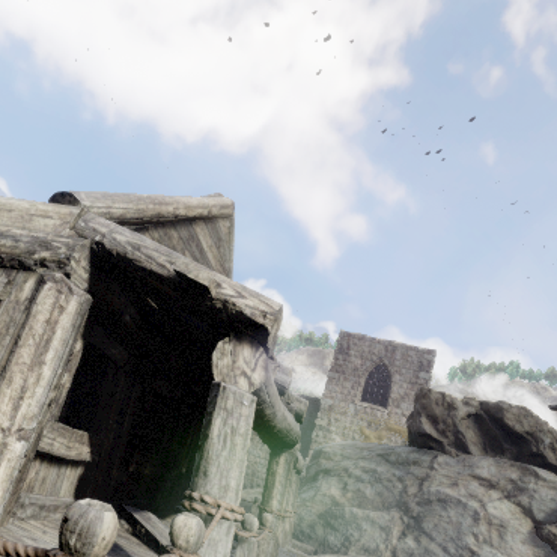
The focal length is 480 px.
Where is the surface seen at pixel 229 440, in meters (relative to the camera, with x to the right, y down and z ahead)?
(-0.41, 1.37, 3.94)

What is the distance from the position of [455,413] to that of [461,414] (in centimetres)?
18

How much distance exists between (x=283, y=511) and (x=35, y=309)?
17.9 ft

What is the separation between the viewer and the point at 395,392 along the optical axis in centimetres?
2922

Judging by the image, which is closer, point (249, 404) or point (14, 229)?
point (249, 404)

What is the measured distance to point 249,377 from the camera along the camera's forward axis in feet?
14.3

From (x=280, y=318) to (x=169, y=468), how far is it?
4.97 m

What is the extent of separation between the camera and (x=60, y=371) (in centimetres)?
447

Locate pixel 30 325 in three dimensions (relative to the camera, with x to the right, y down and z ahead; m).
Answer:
(-2.32, 0.46, 4.41)

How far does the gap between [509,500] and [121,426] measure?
33.7 ft

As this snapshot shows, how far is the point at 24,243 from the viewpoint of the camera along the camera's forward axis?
4921 mm

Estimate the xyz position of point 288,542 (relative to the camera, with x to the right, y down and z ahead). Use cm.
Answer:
(24, 704, 1243)

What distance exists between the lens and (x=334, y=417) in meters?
29.1

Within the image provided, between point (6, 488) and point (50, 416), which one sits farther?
point (50, 416)

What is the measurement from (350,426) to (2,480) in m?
26.7

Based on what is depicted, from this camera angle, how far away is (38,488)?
4.85m

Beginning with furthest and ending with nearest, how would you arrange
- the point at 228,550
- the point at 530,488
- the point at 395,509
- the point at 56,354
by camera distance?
the point at 395,509 > the point at 530,488 > the point at 56,354 > the point at 228,550

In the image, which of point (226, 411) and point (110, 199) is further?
point (110, 199)

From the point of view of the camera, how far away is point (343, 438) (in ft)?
93.4

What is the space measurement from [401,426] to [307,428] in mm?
5837

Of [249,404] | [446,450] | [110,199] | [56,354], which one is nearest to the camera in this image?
[249,404]

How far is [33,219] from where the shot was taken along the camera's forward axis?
5.19 metres

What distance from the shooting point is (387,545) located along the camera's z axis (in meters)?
12.5
